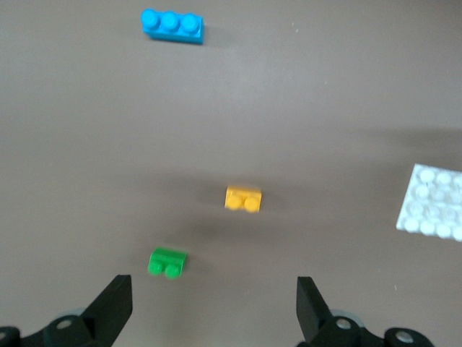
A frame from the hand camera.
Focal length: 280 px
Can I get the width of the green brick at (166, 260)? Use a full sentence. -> Side to side, the width of the green brick at (166, 260) is about 6 cm.
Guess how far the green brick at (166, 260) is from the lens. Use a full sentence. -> The range from the camera to the green brick at (166, 260) is 53 cm.
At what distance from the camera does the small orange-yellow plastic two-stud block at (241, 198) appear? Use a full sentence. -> The small orange-yellow plastic two-stud block at (241, 198) lies at roughly 50 cm from the camera.
